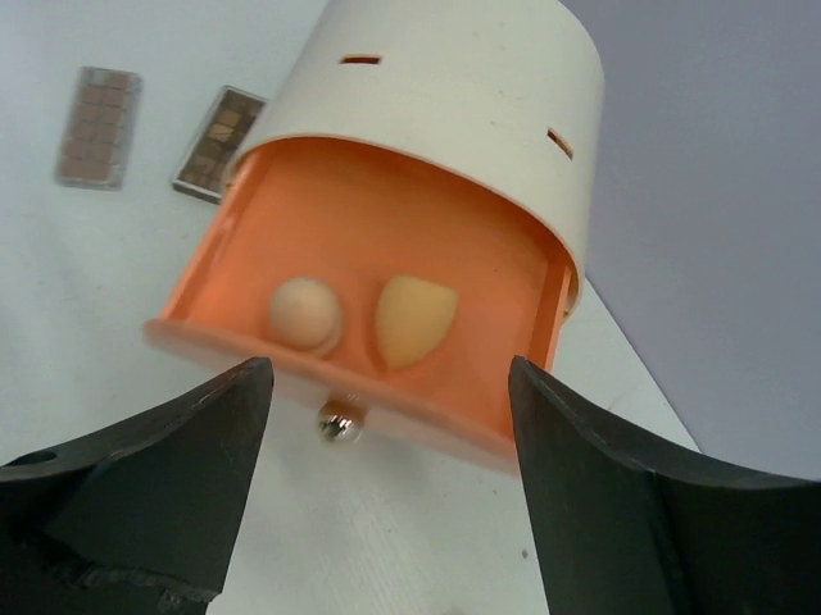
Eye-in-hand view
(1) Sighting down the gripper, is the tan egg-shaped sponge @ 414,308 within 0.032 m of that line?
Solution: No.
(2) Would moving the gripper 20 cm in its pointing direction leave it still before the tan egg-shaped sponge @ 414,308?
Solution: No.
